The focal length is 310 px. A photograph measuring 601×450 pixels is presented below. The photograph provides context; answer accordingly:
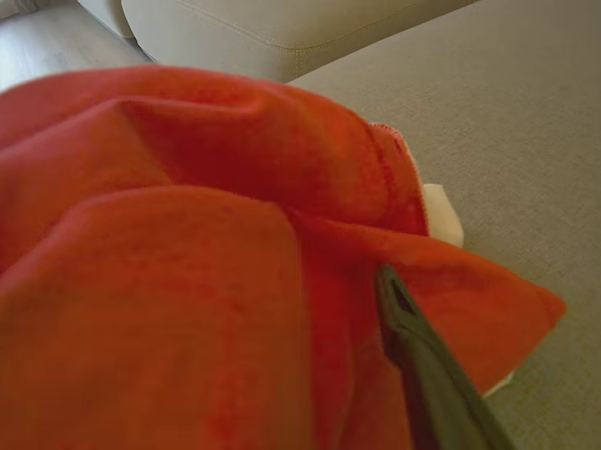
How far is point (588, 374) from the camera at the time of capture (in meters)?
0.14

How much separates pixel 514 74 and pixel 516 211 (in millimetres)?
204

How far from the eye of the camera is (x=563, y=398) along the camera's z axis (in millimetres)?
138

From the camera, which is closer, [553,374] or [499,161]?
[553,374]

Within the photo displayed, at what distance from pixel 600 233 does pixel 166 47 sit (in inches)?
43.32

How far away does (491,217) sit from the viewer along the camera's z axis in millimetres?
203

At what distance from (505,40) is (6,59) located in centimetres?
240.7

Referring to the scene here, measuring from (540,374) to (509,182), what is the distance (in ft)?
0.44

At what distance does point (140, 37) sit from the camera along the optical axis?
3.732 feet

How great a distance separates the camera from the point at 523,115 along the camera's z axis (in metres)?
0.27

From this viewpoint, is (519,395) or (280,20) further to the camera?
(280,20)

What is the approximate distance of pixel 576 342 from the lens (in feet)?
0.50

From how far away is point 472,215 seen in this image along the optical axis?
20.6 cm

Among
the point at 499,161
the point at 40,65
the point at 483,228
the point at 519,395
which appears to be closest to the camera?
the point at 519,395

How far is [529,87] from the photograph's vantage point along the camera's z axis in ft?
0.96

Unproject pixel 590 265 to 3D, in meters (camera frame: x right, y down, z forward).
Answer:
(0.174, 0.025, 0.173)

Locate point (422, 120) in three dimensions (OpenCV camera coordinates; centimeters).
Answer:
(11.3, -9.7, 27.9)

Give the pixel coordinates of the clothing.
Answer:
(167,249)
